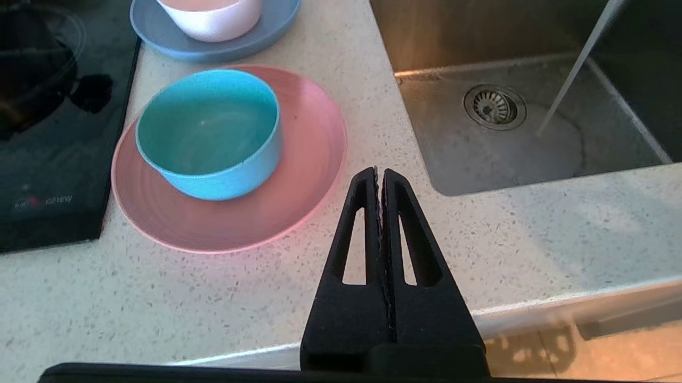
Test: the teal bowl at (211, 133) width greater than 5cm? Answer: yes
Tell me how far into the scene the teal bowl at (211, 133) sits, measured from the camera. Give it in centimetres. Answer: 32.9cm
